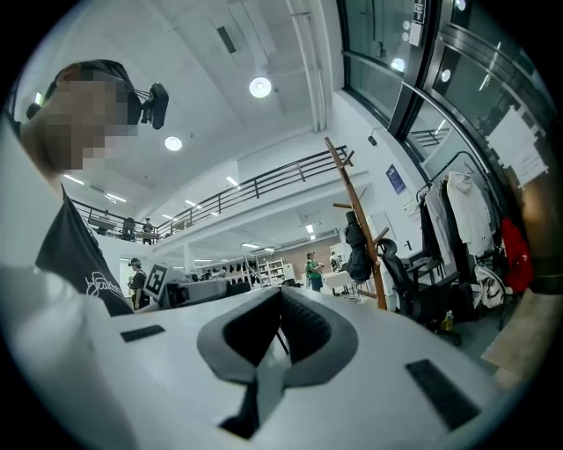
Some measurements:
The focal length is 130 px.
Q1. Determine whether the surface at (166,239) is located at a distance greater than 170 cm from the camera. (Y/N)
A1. Y

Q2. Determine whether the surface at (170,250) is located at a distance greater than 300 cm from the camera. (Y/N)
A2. Y

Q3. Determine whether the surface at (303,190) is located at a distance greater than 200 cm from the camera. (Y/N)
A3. Y

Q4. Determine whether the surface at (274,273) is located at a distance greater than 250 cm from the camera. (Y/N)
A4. Y

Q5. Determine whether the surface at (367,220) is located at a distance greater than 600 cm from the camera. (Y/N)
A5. N

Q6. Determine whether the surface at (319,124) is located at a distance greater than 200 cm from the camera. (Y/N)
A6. Y

